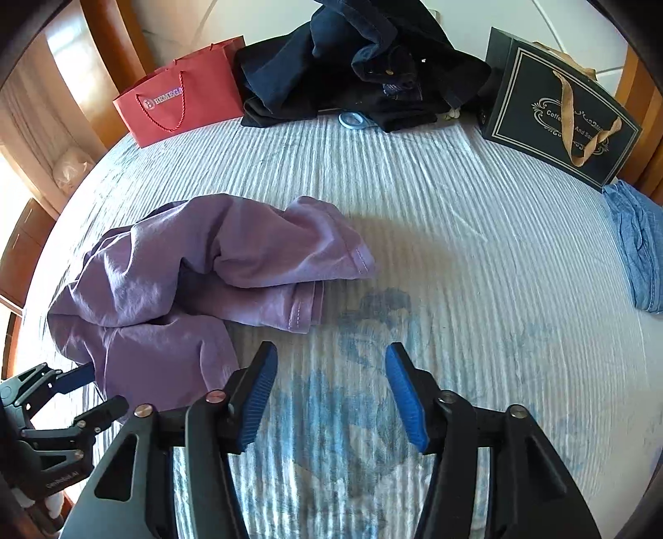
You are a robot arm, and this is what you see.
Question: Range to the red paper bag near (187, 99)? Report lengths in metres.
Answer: Around 0.312 m

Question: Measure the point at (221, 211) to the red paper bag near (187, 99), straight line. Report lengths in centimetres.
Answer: Around 33.5 cm

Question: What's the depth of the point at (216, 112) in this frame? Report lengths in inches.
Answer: Around 13.9 in

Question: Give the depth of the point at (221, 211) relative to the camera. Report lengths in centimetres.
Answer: Around 19.0 cm

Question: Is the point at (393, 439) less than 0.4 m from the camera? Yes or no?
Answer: Yes

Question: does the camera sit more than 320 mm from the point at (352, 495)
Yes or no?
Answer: No

